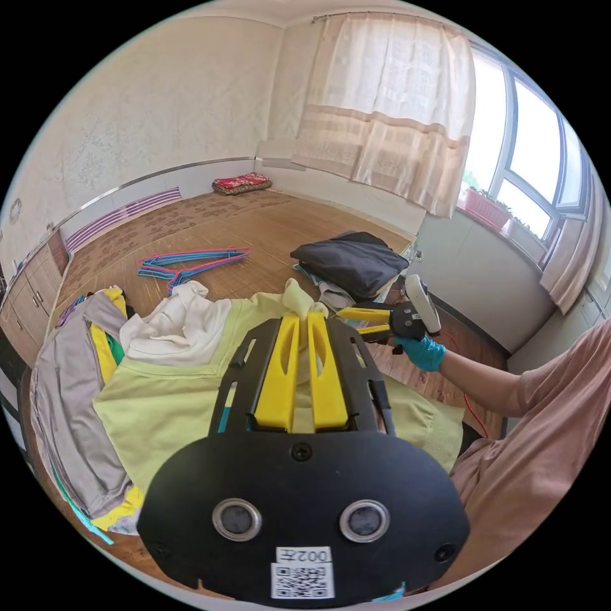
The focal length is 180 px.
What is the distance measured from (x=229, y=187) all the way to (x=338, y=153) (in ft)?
4.176

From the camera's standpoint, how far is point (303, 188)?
1840 millimetres

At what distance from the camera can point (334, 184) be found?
1.616 metres

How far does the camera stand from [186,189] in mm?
1583

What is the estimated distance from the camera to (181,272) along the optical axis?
0.608 m

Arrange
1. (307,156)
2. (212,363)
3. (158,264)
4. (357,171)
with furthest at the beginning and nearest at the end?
(307,156)
(357,171)
(158,264)
(212,363)

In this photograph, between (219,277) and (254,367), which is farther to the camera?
(219,277)

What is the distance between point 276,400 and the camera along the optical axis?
6.8 cm

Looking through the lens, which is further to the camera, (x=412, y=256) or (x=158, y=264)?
(x=412, y=256)

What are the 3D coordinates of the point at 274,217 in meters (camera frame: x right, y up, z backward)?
(-0.257, 0.699, -1.230)

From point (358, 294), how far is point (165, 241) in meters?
1.205

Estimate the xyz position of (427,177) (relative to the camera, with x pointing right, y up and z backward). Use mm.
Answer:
(996, 1117, -1059)

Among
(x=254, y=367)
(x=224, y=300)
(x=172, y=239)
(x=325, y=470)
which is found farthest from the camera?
(x=172, y=239)

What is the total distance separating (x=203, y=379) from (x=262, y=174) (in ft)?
8.953

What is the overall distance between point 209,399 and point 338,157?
2166 millimetres

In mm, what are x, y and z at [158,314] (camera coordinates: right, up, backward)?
(-475, -10, -450)

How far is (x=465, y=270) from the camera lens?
137.7 centimetres

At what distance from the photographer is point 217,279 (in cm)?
66.9

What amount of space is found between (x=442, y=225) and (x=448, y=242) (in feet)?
0.592

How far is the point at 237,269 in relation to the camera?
2.393ft

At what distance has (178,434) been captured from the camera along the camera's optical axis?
0.261 meters

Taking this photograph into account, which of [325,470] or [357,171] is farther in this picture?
[357,171]

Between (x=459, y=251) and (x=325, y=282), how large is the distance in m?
1.644
